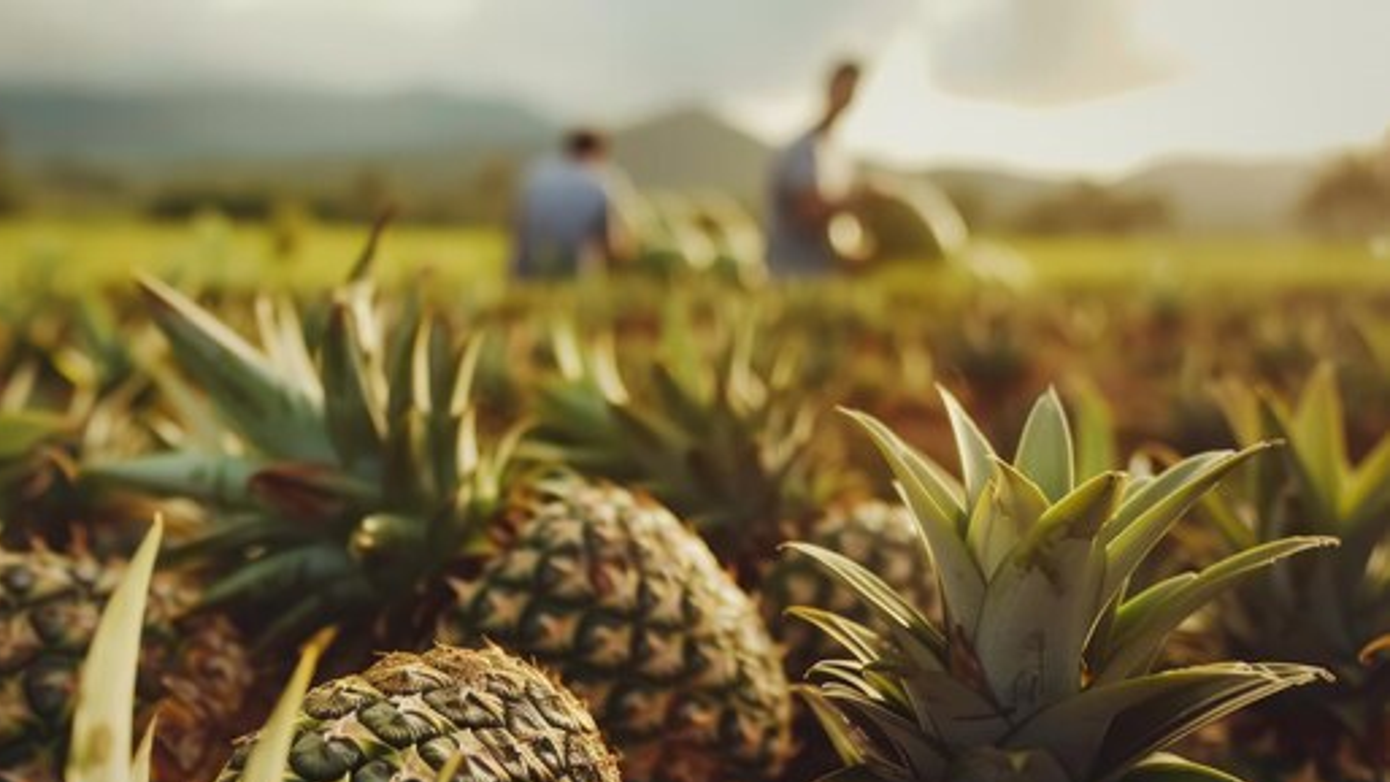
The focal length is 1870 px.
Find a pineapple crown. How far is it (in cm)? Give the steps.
Pixel: (328, 455)
Edge pixels: (144, 288), (480, 531)
Apparent span = √((480 - 144)² + (531 - 288)²) = 415 px
True span ≈ 20.3 cm
Distance = focal length · true span / apparent span = 1870 · 20.3 / 415 = 91.5 cm
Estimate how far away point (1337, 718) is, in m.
0.850
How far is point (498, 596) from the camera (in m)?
0.871
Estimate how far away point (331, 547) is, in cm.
92.1
